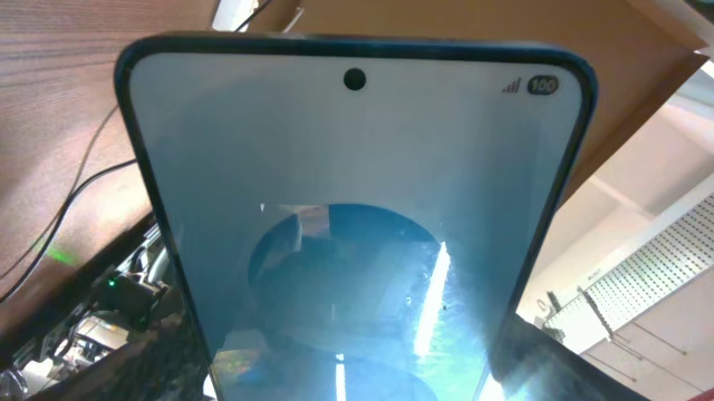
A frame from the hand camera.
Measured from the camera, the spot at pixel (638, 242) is 1.926 m away.
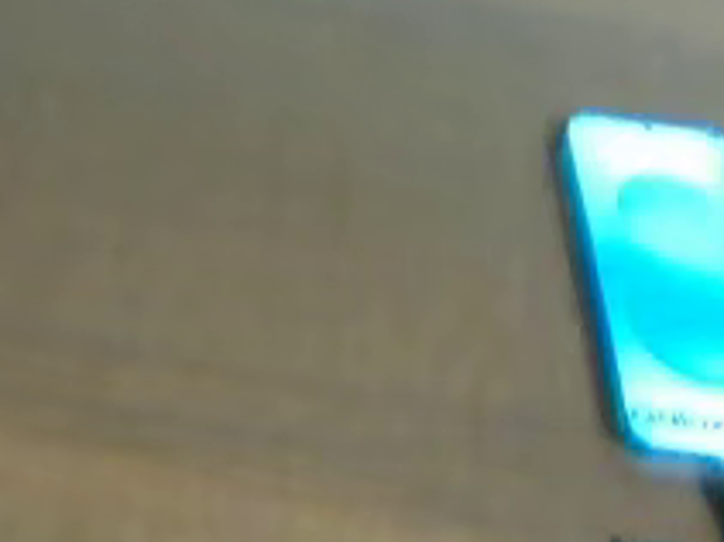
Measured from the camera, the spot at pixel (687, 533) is 0.426 m away.
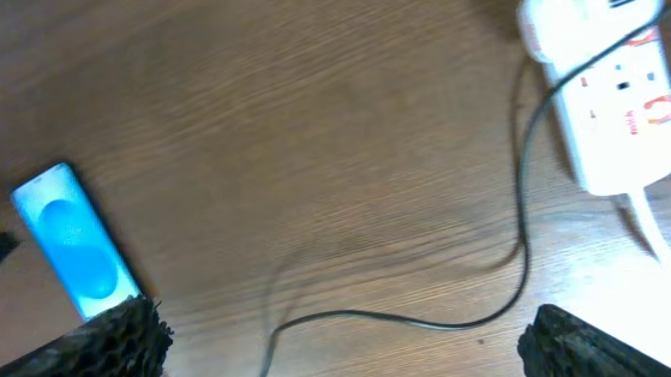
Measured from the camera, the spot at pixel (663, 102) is 0.251 m away.
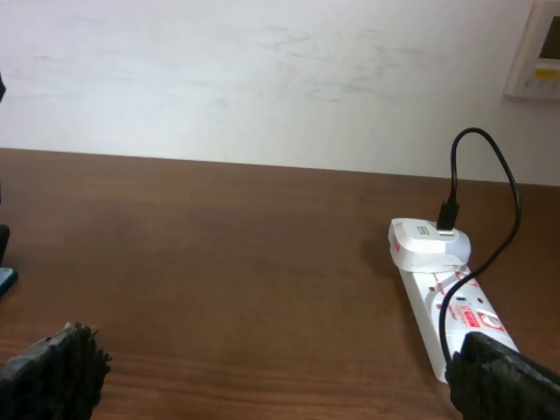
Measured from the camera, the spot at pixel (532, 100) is 0.565 m away.
